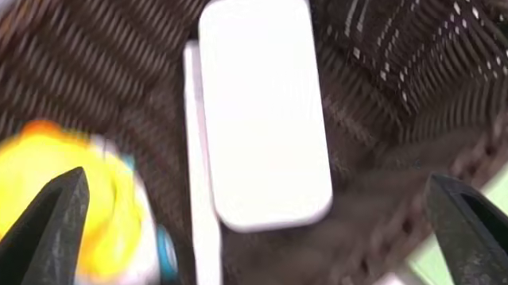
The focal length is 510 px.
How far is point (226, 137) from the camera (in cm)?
26.9
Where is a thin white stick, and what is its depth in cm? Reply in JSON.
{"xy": [200, 179], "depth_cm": 28.9}
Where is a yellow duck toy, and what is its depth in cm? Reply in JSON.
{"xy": [110, 215], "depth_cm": 22.0}
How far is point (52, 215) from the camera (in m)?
0.107
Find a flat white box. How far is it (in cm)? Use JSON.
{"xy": [265, 108], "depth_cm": 26.8}
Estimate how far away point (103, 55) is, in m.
0.278
